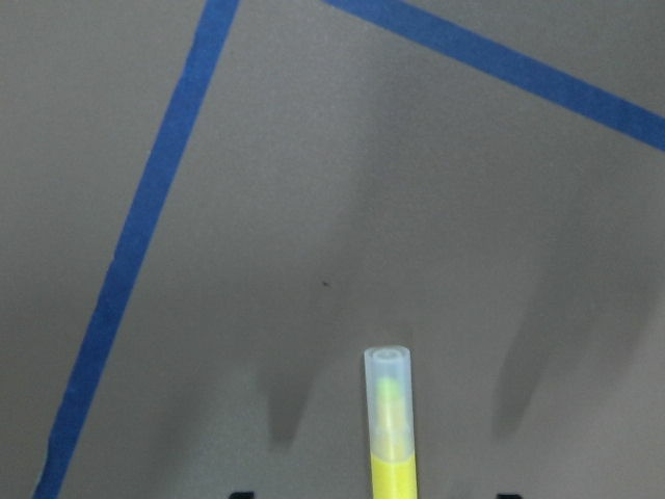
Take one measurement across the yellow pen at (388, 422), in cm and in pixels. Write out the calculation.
Physical size ≈ 1.5 cm
Edge pixels: (369, 424), (413, 421)
Apparent size = √((413 − 369)² + (424 − 421)²) = 44 px
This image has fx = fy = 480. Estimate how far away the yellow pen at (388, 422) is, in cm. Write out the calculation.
Depth = focal length × physical size ÷ apparent size = 480 × 1.5 ÷ 44 = 16.4 cm
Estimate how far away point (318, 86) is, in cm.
15.5
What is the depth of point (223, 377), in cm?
16.6
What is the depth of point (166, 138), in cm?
15.6
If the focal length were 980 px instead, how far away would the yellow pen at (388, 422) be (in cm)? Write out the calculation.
Depth = focal length × physical size ÷ apparent size = 980 × 1.5 ÷ 44 = 33.4 cm
